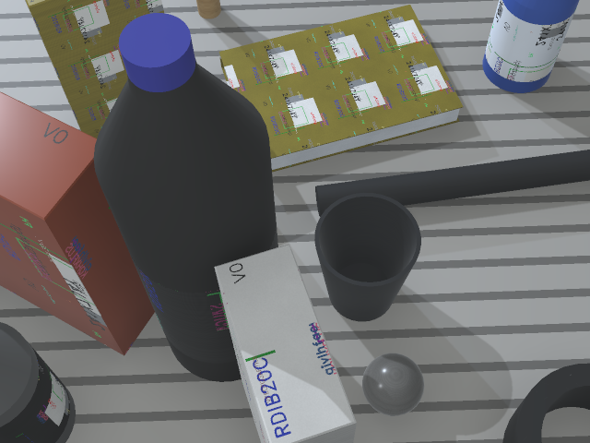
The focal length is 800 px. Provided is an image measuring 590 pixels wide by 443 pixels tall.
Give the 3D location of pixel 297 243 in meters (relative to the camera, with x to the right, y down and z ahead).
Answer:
(0.002, 0.017, 0.638)

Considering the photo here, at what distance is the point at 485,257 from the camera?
628 millimetres

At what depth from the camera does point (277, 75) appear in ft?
2.28

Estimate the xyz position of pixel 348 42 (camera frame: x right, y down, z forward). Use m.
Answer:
(0.048, -0.158, 0.712)

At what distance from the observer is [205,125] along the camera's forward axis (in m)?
0.36

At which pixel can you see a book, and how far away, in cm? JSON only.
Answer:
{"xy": [343, 86], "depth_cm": 68.8}

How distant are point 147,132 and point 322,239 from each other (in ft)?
0.73

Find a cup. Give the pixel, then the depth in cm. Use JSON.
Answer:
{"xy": [366, 253], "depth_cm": 61.3}

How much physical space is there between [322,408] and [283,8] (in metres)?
0.48

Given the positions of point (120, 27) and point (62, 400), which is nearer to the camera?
point (62, 400)

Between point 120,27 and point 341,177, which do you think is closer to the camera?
point 120,27

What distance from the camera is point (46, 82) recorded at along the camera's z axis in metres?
0.72

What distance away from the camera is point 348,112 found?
2.213ft

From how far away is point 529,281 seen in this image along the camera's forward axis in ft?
2.03

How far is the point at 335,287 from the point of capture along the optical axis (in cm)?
55.4

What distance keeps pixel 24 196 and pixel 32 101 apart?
317 millimetres

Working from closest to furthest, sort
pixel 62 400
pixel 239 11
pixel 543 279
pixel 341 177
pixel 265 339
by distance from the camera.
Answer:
pixel 265 339 < pixel 62 400 < pixel 543 279 < pixel 341 177 < pixel 239 11

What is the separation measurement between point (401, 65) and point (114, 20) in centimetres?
24.9

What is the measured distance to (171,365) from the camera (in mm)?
590
